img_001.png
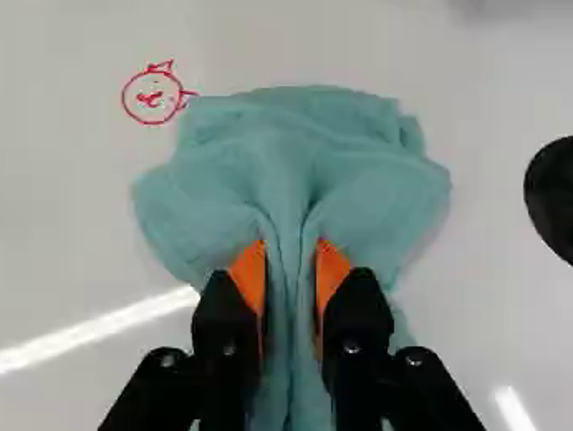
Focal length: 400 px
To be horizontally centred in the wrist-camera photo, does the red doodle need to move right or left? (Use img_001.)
right
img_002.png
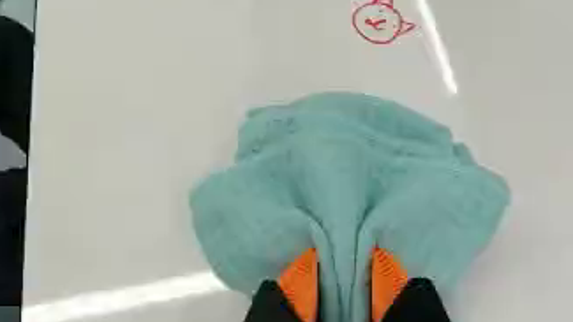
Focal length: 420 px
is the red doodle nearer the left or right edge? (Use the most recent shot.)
right
